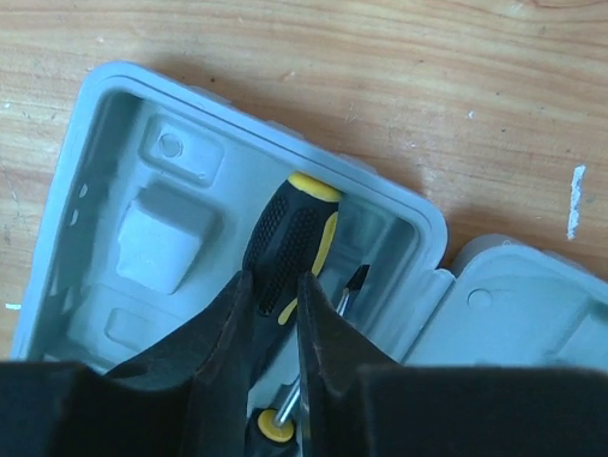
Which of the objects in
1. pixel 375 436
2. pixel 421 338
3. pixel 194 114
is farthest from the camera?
pixel 421 338

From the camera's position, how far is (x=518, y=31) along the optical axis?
143 millimetres

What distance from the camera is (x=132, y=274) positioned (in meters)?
0.16

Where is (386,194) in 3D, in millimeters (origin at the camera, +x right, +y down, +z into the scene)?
(25, -10, 140)

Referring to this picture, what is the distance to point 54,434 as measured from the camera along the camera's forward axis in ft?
0.10

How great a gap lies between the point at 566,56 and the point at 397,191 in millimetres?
68

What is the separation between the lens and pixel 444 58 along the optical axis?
147mm

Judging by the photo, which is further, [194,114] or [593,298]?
[593,298]

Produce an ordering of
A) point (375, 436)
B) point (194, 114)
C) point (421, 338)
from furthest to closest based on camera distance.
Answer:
1. point (421, 338)
2. point (194, 114)
3. point (375, 436)

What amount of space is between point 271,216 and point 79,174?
0.06m

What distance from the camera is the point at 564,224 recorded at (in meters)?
0.16

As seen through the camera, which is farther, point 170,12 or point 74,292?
point 74,292

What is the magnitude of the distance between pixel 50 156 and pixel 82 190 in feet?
0.09

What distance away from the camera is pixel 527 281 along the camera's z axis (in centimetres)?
16.6

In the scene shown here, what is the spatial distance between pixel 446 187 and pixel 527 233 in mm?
33

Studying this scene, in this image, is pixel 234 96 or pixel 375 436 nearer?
pixel 375 436

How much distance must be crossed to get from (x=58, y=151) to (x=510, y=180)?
0.16 meters

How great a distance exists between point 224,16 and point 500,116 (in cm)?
9.5

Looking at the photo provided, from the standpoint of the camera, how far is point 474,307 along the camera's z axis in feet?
0.56

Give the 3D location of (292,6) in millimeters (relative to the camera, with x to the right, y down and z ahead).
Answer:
(-4, -70, 145)

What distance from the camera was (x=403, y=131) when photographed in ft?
0.51

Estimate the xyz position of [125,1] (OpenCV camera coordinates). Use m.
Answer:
(-0.058, -0.074, 0.149)

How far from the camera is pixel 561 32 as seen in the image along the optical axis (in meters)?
0.14
